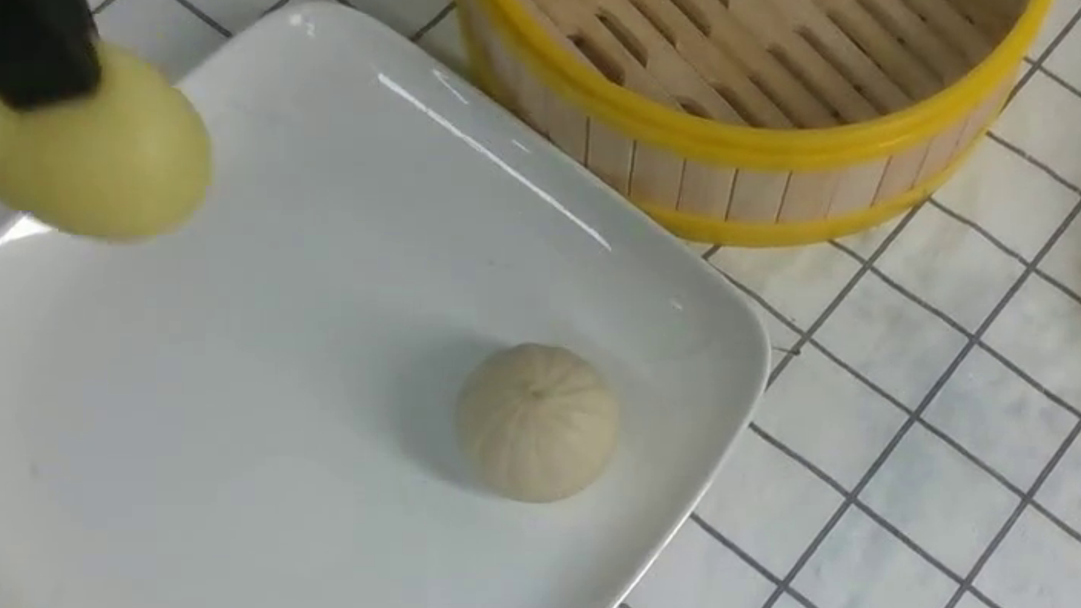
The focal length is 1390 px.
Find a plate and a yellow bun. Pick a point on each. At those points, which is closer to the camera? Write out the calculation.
Plate: pixel (166, 473), depth ≈ 46.1 cm
Yellow bun: pixel (91, 161), depth ≈ 34.1 cm
Comparison: 34.1 < 46.1
Closer to the camera: yellow bun
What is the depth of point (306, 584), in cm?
45.0
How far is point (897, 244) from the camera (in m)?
0.523
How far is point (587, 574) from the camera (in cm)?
45.5
